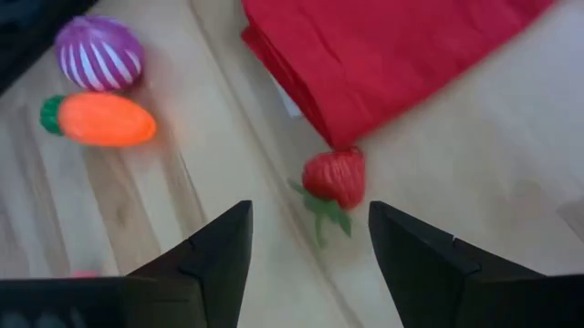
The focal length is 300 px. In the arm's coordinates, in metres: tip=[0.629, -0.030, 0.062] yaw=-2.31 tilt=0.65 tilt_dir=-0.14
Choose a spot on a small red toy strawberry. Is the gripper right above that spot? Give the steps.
Small red toy strawberry: at (333, 174)
Spot straight below the gripper: (345, 214)
Offset right in the image ~ -0.003 m
Offset up in the image ~ 0.019 m
Image right, in the arm's axes = (cos(yaw), sin(yaw)) = (cos(-2.31), sin(-2.31)) = (-0.674, -0.739)
Image up, in the arm's axes = (-sin(yaw), cos(yaw)) = (0.739, -0.674)
Move = offset right * image right + offset up * image up = -0.003 * (-0.674, -0.739) + 0.019 * (0.739, -0.674) = (0.016, -0.011) m
New position = tip + move = (0.629, -0.030) + (0.016, -0.011) = (0.645, -0.041) m
Length of the move = sqrt(0.016**2 + (-0.011)**2) = 0.019 m
Lined up (within 0.02 m)? 0.019 < 0.02, so yes
